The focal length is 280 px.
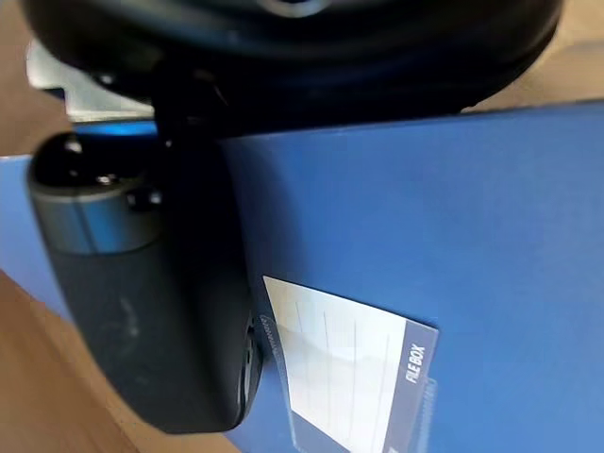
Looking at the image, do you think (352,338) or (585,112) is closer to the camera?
(585,112)

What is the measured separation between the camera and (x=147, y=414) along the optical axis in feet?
0.204

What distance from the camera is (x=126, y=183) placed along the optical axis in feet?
0.135

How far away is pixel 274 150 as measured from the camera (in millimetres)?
55

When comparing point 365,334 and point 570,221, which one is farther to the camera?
point 365,334

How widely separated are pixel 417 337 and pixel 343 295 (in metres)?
0.018

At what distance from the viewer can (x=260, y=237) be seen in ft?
0.224

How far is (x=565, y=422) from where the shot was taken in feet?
0.197

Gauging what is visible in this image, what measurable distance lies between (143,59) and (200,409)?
0.069 metres

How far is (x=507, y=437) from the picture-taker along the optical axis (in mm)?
73

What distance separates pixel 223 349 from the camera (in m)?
0.062

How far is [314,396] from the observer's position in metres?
0.108

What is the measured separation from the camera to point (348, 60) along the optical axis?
4.8 centimetres

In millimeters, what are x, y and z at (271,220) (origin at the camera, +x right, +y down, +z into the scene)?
(-8, -2, 64)

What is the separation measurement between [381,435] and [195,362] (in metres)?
0.080

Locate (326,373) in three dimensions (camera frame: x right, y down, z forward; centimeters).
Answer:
(0.6, 4.7, 9.3)

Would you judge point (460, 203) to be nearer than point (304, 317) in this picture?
Yes

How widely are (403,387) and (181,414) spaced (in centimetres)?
5.5

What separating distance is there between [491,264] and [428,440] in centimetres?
7.3

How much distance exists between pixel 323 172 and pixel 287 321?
47mm

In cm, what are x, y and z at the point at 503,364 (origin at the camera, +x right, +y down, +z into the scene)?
(4.2, 2.9, 6.0)
